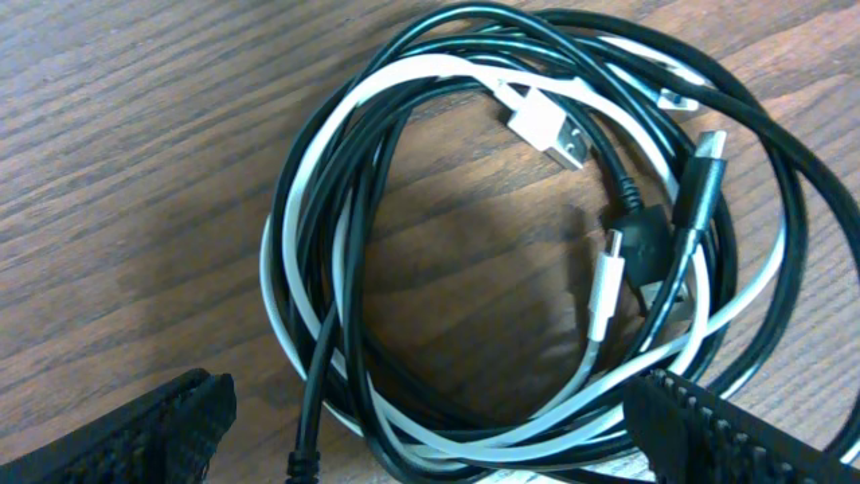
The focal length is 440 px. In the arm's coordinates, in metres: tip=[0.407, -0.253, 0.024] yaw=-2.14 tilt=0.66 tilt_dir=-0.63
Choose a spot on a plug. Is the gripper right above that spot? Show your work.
Plug: at (542, 123)
Spot straight below the gripper: (425, 383)
Gap right in the picture ≈ 0.033 m
Gap up in the picture ≈ 0.073 m
Picture right, in the arm's axes = (cos(yaw), sin(yaw)) = (cos(-2.14), sin(-2.14)) = (-0.539, -0.842)
Picture up, in the arm's axes = (-sin(yaw), cos(yaw)) = (0.842, -0.539)
Move = gap right × picture right + gap up × picture up = 0.033 × (-0.539, -0.842) + 0.073 × (0.842, -0.539) = (0.044, -0.067) m
New position = tip + move = (0.407, -0.253) + (0.044, -0.067) = (0.451, -0.320) m
Distance to move = √(0.044² + (-0.067)²) = 0.080 m
Lined up (within 0.02 m)? 0.080 ≥ 0.02, so no
